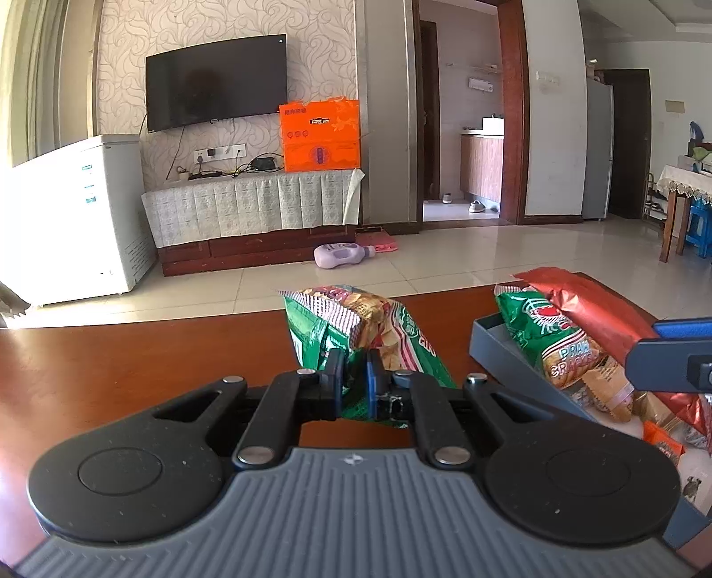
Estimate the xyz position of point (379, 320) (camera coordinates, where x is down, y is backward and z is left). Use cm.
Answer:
(2.1, -15.6, -1.2)

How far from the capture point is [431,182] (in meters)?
3.61

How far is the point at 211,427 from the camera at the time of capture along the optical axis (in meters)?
0.07

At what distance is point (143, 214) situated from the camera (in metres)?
1.75

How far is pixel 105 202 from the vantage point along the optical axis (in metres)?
1.29

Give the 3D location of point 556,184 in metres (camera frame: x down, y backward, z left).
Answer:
(-0.829, -2.535, -1.828)

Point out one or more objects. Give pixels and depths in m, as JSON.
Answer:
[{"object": "wooden table", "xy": [132, 368], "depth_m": 0.301}, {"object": "lilac bottle", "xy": [339, 255], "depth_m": 1.736}, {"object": "green prawn cracker bag", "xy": [370, 324], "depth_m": 0.152}]

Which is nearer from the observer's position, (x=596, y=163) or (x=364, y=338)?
(x=364, y=338)

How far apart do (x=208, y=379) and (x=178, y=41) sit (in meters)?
2.31

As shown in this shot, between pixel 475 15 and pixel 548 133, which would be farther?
pixel 475 15

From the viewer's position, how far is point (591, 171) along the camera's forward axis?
2599mm

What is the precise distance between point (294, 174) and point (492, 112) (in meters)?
3.01

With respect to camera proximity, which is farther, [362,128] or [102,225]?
[362,128]

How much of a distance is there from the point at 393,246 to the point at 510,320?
172.7 cm

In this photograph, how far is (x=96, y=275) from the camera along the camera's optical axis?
55.74 inches

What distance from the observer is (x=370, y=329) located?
0.499 ft

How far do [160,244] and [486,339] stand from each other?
1.85 metres

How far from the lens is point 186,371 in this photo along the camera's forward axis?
0.30 metres
